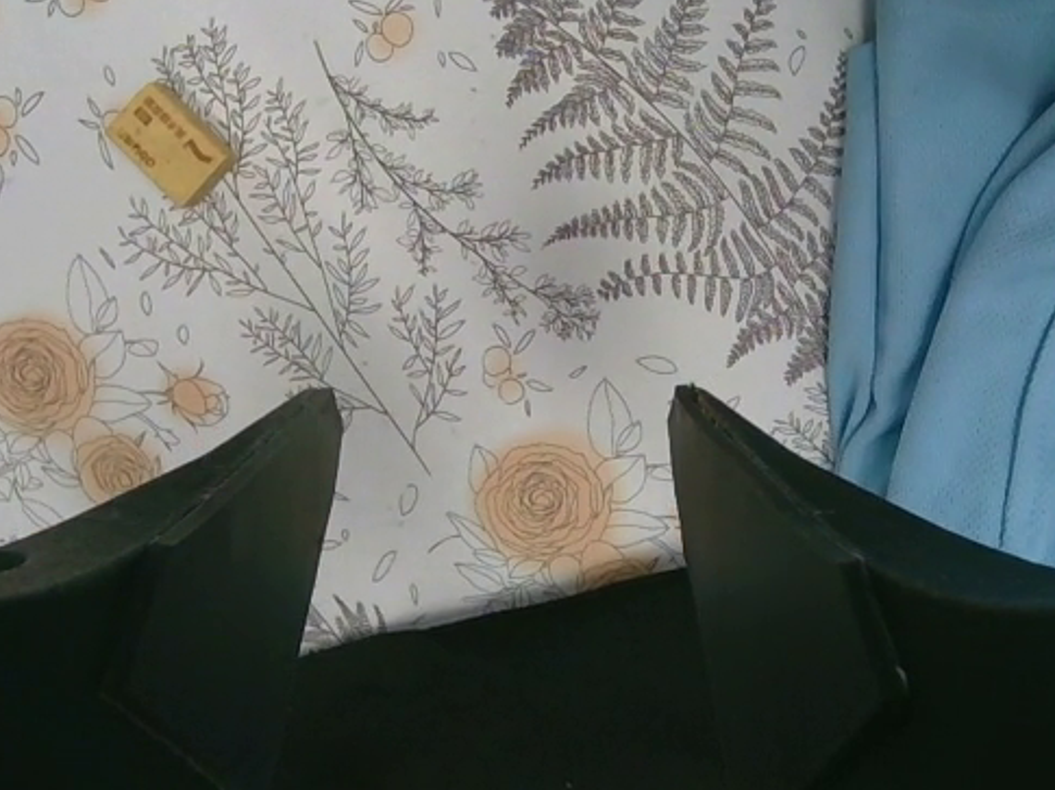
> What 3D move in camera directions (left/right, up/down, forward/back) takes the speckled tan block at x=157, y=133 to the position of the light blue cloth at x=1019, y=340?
Right: 24.2 cm / down: 6.0 cm / back: 2.2 cm
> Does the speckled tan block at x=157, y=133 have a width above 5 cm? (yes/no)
No
